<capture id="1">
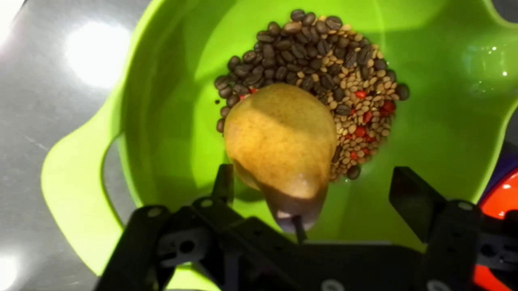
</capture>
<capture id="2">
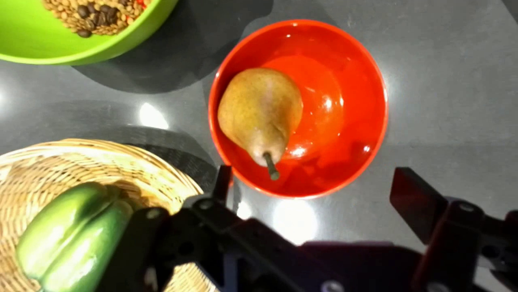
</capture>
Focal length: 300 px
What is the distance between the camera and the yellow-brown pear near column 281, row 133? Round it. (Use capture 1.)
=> Close to 15 centimetres.
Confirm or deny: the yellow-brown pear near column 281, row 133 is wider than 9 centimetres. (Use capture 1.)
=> No
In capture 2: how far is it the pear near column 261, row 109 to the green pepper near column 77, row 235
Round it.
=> Around 16 centimetres, point to point.
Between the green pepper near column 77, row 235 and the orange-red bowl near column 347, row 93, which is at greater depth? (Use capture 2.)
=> Farther: the orange-red bowl
